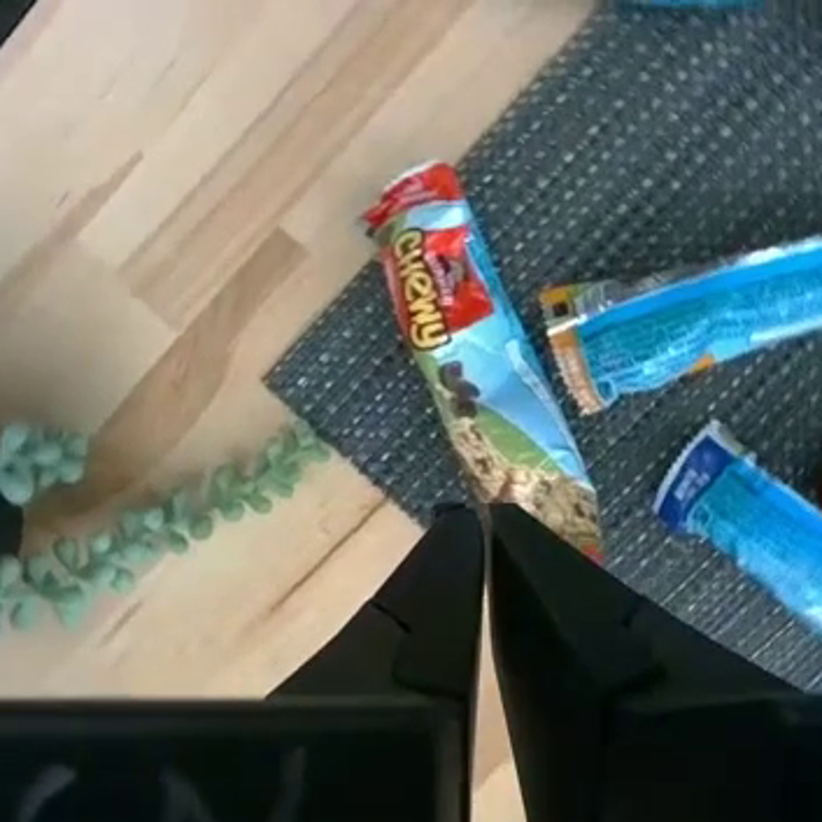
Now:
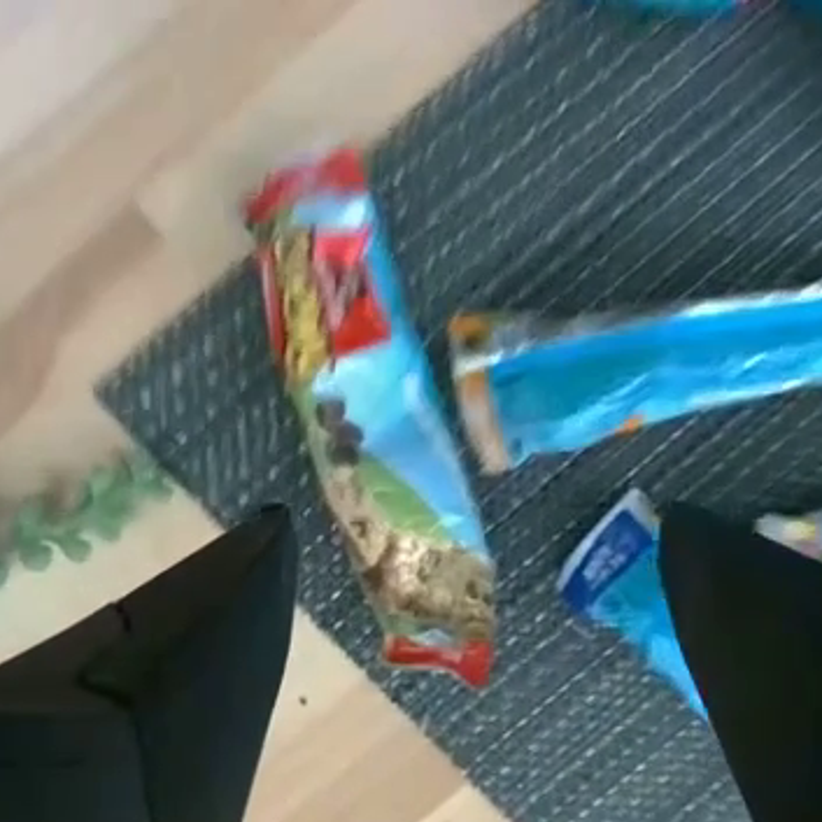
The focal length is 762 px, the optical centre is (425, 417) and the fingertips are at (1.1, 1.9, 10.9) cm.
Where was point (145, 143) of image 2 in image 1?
[284, 178]
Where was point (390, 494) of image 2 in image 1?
[504, 436]
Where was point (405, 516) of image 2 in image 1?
[518, 453]
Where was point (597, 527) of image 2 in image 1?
[683, 454]
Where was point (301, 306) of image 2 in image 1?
[420, 290]
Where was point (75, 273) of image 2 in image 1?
[240, 287]
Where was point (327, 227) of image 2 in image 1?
[434, 224]
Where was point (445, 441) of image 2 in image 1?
[547, 391]
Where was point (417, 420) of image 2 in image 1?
[522, 376]
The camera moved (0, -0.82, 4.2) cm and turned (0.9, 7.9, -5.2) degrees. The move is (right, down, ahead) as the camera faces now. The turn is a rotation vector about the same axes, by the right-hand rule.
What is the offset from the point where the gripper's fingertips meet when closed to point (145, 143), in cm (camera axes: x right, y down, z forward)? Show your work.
Match in image 1: (284, 178)
Lens distortion: small
Corrected for the turn = (284, 178) rotated by (-0.9, -7.9, 5.2) degrees = (196, 166)
Parallax in x = 196 - 145 = 51 px
Pixels from centre = 196 - 425 = -229 px
Depth = (focal length * move right - pixels from centre * move ahead) / parallax = (762 * 0 - (-229) * 4.2) / 51 = (0 - (-961.8)) / 51 = 961.8 / 51 = 18.9 cm
Right of the camera = (x - centre x) * depth / focal length = (145 - 425) * 18.9 / 762 = -6.9 cm
Down from the camera = (y - centre y) * depth / focal length = (143 - 417) * 18.9 / 762 = -6.8 cm
Offset = (right, down, depth) - fingertips = (-6.9, -6.8, 18.9) - (1.1, 1.9, 10.9) = (-8.0, -8.7, 8.0) cm
Would closing now pinch that exact spot? no
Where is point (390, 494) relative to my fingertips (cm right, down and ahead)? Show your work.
Match in image 1: (504, 436)
Lens distortion: small
Corrected for the turn = (504, 436) rotated by (-0.9, -7.9, 5.2) degrees = (396, 450)
Parallax in y = 450 - 494 = -44 px
Pixels from centre = 450 - 417 = 33 px
Depth = (focal length * move down - pixels from centre * move ahead) / parallax = (762 * (-0.82) - 33 * 4.2) / (-44) = (-624.84 - 138.6) / (-44) = -763.44 / (-44) = 17.4 cm
Right of the camera = (x - centre x) * depth / focal length = (390 - 425) * 17.4 / 762 = -0.8 cm
Down from the camera = (y - centre y) * depth / focal length = (494 - 417) * 17.4 / 762 = 1.8 cm
Offset = (right, down, depth) - fingertips = (-0.8, 1.8, 17.4) - (1.1, 1.9, 10.9) = (-1.9, -0.1, 6.5) cm
Would closing now pinch that exact spot? no
